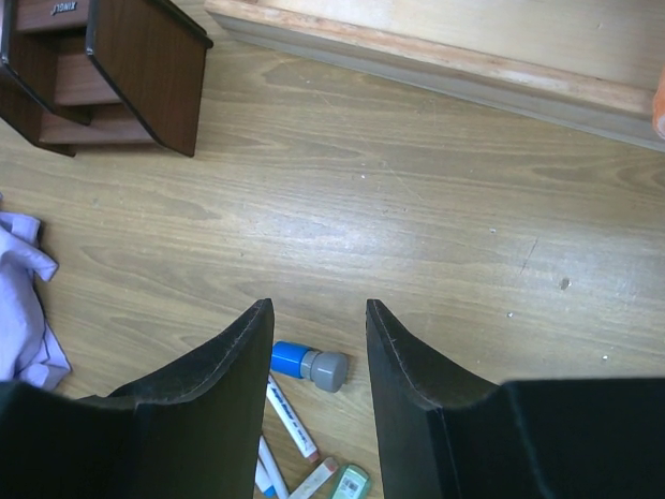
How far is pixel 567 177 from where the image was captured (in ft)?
1.064

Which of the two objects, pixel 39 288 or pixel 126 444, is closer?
pixel 126 444

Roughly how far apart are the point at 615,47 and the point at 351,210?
0.790 feet

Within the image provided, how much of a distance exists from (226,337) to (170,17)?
1.326ft

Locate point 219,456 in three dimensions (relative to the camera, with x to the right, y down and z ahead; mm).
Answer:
(-21, 39, 79)

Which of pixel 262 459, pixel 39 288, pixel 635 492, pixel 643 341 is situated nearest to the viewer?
pixel 635 492

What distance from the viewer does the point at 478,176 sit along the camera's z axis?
34.8 centimetres

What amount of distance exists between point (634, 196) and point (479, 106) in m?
0.136

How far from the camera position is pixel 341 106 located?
39.7 centimetres

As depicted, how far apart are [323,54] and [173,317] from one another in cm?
30.1

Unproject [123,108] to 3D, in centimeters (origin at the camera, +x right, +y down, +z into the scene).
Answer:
(-21.3, -14.3, 42.9)

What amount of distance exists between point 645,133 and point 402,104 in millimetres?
185

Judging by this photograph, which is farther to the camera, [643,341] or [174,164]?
[174,164]

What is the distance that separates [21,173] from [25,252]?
12.9 cm

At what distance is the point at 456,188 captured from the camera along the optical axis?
0.353 meters

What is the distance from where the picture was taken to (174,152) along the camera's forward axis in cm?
46.0

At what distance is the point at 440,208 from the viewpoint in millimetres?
356

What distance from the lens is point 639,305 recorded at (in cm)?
29.9

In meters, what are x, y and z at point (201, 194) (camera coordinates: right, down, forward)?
(-0.138, -0.057, 0.442)

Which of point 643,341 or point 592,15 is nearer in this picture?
point 643,341

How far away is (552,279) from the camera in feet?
1.052

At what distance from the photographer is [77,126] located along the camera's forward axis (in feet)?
1.480

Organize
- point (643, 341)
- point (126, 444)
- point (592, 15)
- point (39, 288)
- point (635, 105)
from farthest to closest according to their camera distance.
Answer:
1. point (39, 288)
2. point (592, 15)
3. point (643, 341)
4. point (635, 105)
5. point (126, 444)
